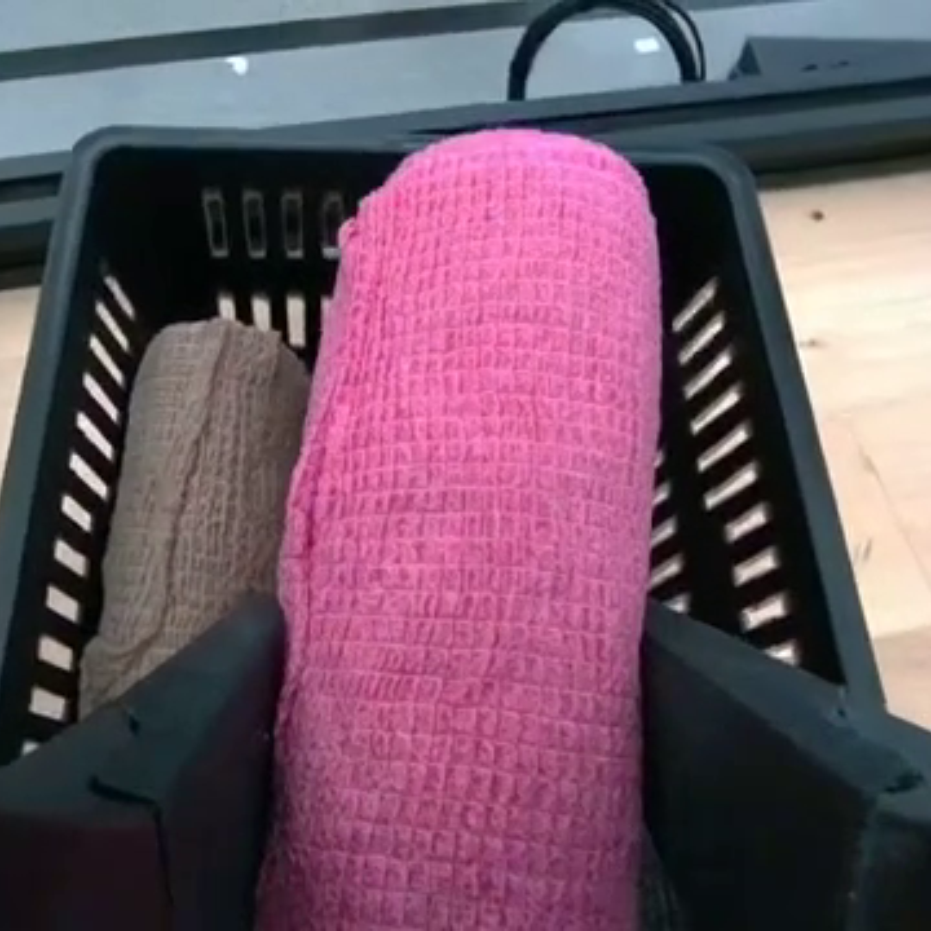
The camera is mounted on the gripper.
Is the pink block at <479, 443> less than 7 centimeters from the gripper's fingertips? Write 1 for yes and 0 for no.
1
How much up or down, in gripper terms, separates the jaws' aim from the brown block at <192, 518>, in centimetres?
Up 1.1 centimeters.
How far must I push the gripper forward so the fingertips line up with the brown block at <192, 518>, in centimetres?
1.0 centimeters.
teleop check: sideways distance from claw to the brown block at <192, 518>, in centimetres?
Left 3.4 centimeters.
Which side would I find the small black tray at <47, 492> on relative to my fingers, left or right?
Left.
camera to the small black tray distance pls
Use centimetres.
10.8 centimeters.
